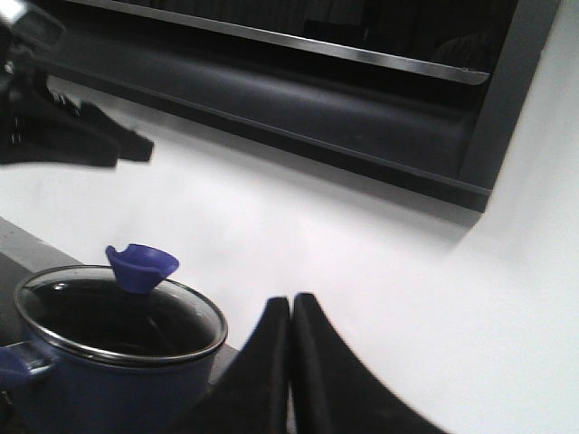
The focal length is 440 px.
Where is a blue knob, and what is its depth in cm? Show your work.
Pixel: (141, 266)
Endpoints: (112, 269), (176, 269)
Size in pixels = 176 - 112 = 64 px
Real size ≈ 5.1 cm
Distance from the camera = focal length * real size / size in pixels = 440 * 5.1 / 64 = 35.1 cm
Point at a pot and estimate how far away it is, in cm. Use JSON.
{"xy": [109, 389], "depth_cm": 31.0}
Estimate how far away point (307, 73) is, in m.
0.552
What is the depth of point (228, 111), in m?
0.590
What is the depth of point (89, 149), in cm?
31.6
